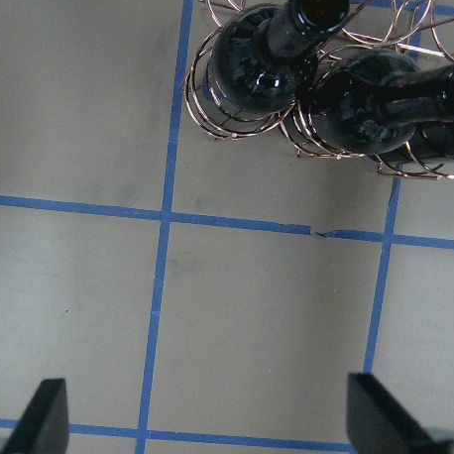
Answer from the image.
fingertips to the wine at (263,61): Right 0.044 m, up 0.141 m, forward 0.130 m.
